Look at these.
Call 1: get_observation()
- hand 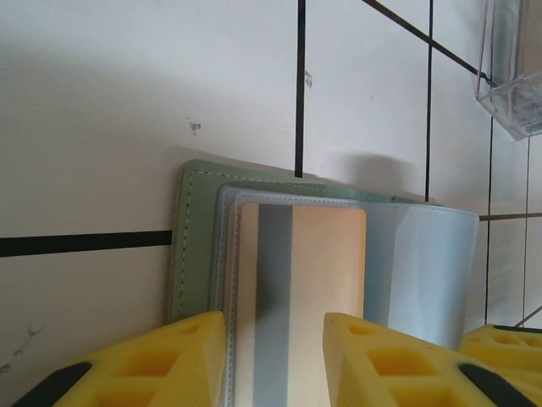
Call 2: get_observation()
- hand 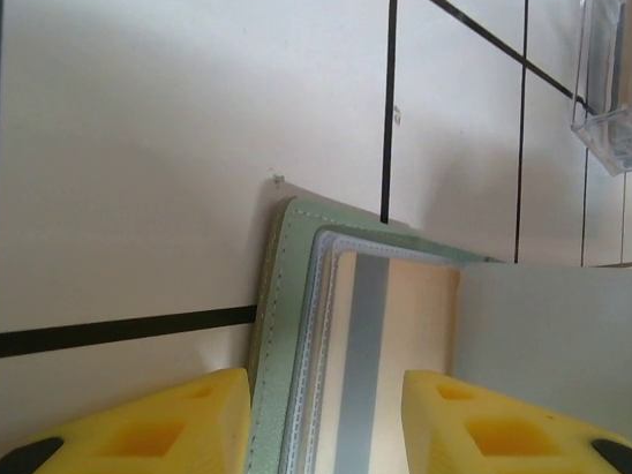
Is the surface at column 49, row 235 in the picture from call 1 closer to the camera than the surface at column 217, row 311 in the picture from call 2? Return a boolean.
true

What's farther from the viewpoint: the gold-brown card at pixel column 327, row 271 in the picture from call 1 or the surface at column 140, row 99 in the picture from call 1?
the gold-brown card at pixel column 327, row 271 in the picture from call 1

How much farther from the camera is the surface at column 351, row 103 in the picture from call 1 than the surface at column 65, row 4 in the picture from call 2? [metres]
0.066 metres

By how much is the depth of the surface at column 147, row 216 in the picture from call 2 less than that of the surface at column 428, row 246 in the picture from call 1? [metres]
0.043 metres

